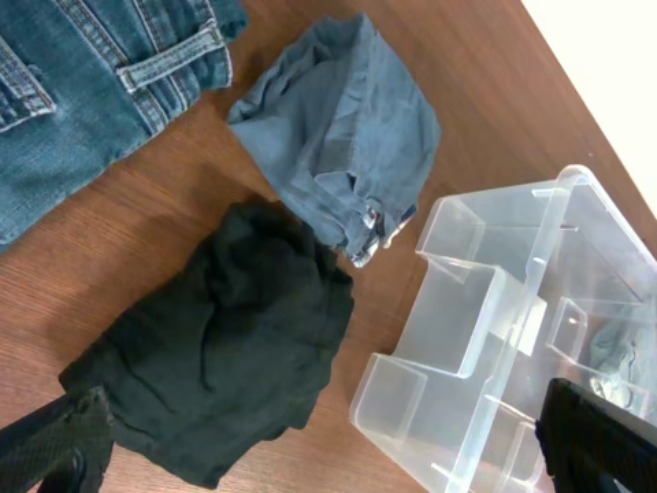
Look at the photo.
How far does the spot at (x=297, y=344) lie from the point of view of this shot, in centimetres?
28.5 cm
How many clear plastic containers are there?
There is one clear plastic container.
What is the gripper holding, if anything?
The gripper isn't holding anything.
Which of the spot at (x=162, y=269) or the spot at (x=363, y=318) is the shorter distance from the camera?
The spot at (x=162, y=269)
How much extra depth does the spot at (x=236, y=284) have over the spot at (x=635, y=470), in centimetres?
21.3 cm
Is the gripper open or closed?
Wide open
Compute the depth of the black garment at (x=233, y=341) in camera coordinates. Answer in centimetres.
26.9 cm
